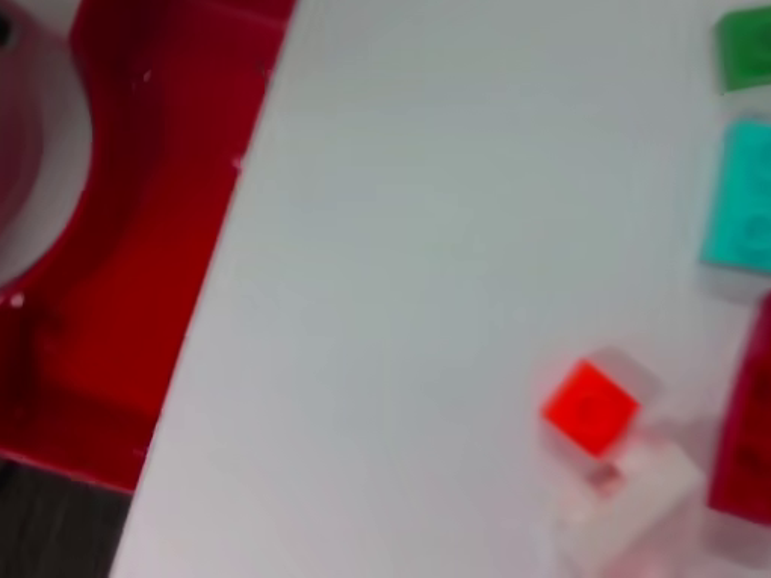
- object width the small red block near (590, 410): 1.6 centimeters
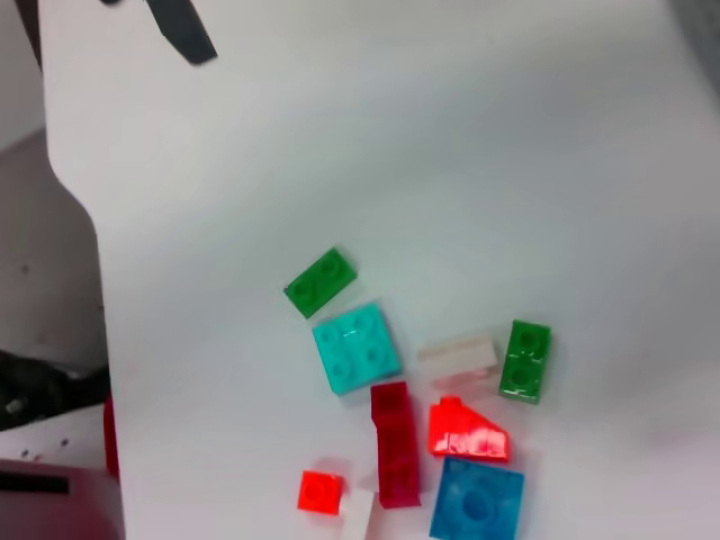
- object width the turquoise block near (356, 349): 3.2 centimeters
